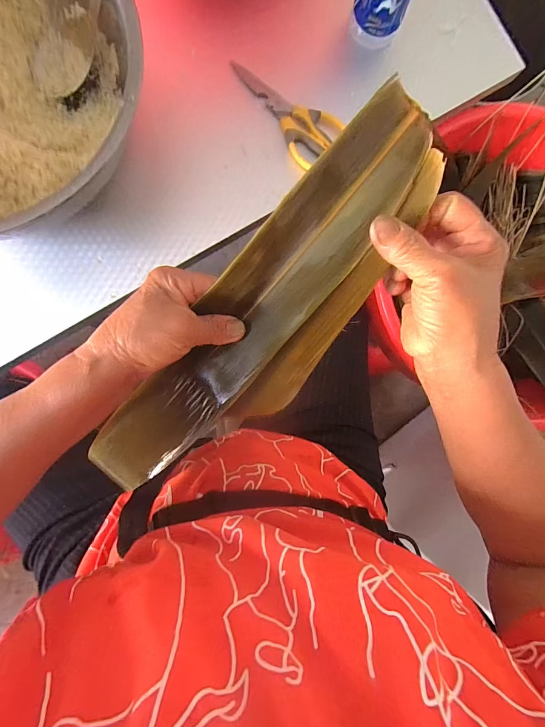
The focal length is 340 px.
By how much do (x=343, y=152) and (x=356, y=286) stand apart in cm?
8.5

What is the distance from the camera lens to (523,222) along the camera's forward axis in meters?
0.65

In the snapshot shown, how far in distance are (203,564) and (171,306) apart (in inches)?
6.57

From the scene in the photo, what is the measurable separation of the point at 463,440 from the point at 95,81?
0.57 meters

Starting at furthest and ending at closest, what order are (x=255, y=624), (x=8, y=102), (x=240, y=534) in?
(x=8, y=102), (x=240, y=534), (x=255, y=624)

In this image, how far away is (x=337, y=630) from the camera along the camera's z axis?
170 millimetres

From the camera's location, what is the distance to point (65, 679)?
168 millimetres

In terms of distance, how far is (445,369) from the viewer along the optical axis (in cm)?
22.9

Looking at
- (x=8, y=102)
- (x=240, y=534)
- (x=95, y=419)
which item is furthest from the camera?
(x=8, y=102)

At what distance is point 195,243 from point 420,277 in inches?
12.41

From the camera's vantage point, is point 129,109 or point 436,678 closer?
point 436,678

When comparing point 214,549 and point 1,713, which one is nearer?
point 1,713

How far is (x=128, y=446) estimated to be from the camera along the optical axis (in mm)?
336

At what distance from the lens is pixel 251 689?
155mm

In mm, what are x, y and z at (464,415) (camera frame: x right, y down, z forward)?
(132, 36, 238)

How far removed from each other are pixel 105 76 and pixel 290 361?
435mm

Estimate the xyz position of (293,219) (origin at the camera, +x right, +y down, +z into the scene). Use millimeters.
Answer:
(13, -95, 224)

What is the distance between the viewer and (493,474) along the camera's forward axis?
0.24 m

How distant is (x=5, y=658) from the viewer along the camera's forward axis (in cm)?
17.6

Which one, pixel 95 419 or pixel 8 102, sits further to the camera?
pixel 8 102

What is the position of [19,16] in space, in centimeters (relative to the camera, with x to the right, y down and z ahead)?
(-30.0, -41.2, 40.0)

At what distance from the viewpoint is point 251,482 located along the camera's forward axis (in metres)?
0.32

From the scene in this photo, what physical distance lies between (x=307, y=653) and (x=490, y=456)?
0.17 m
